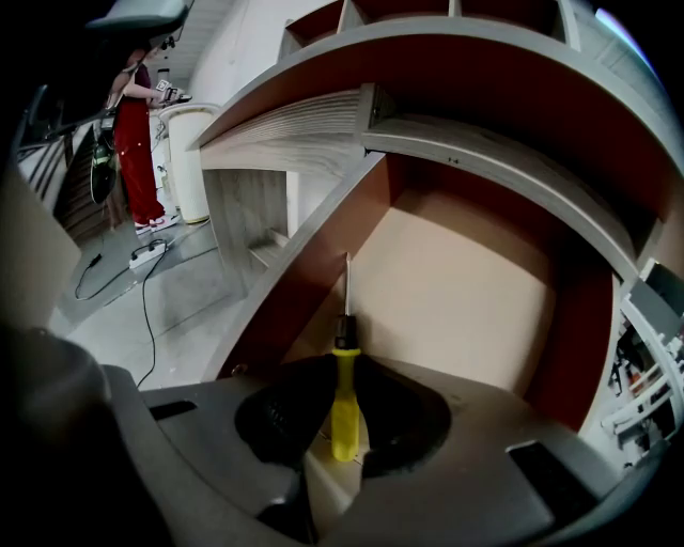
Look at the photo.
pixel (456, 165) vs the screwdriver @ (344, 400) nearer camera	Pixel (456, 165)
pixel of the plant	No plant in view
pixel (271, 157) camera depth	15.1 centimeters
